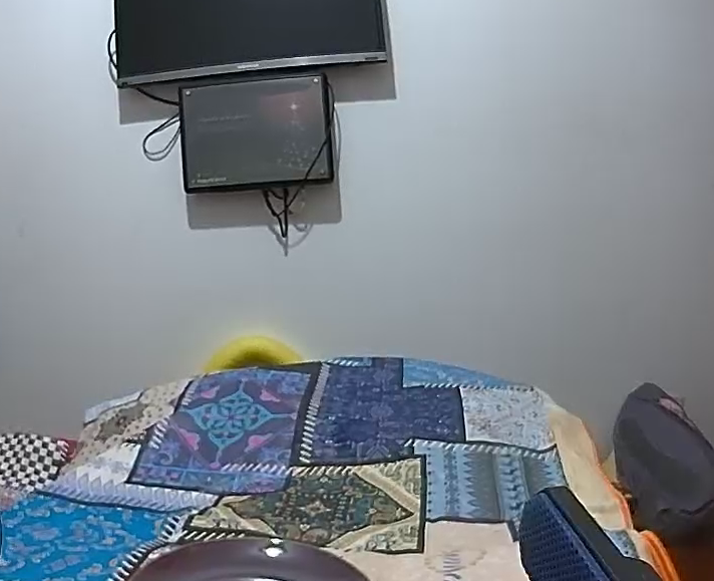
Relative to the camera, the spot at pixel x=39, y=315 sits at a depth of 1.67 m.
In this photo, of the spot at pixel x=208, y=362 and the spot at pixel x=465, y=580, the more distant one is the spot at pixel x=208, y=362.
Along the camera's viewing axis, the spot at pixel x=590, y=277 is 1.70 m out.
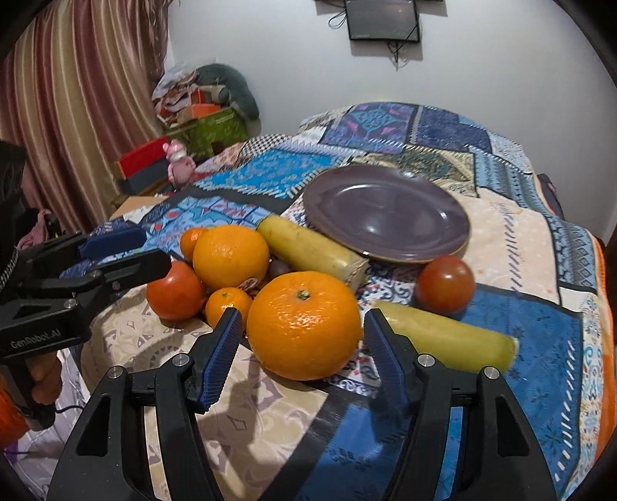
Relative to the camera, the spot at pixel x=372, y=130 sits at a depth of 0.51 m.
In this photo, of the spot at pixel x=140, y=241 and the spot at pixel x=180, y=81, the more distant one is the spot at pixel x=180, y=81.
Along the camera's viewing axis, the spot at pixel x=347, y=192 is 0.29 m out.
